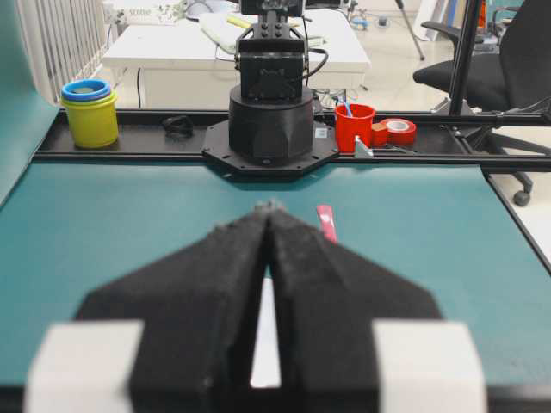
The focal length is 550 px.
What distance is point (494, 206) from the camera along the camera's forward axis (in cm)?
73.3

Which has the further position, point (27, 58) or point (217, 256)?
point (27, 58)

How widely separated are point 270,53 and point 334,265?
680 mm

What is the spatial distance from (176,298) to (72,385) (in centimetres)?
1.5

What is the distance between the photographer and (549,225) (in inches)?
79.15

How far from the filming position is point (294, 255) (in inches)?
3.32

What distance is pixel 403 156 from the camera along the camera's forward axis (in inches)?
32.96

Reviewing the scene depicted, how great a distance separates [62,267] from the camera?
0.613 m

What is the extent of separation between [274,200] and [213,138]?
6.92 inches

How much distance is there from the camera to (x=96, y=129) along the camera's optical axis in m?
0.854

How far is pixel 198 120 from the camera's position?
956 millimetres

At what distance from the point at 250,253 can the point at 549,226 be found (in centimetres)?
214.5

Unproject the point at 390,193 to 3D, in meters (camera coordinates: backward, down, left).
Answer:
(-0.758, -0.013, -0.173)

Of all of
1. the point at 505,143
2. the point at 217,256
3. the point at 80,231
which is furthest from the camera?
the point at 505,143

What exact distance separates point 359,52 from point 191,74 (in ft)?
1.510

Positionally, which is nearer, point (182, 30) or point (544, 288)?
point (544, 288)

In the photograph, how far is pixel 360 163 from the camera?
831 millimetres

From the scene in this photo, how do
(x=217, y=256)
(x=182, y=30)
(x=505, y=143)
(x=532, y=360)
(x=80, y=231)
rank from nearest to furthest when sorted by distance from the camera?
(x=217, y=256) → (x=532, y=360) → (x=80, y=231) → (x=182, y=30) → (x=505, y=143)

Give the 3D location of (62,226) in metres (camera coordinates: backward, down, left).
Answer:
(-0.682, 0.030, 0.253)

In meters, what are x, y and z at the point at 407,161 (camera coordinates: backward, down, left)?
(-0.832, -0.063, -0.216)

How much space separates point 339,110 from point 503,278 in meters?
0.398

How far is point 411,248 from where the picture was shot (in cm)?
65.0

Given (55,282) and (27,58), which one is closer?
(55,282)
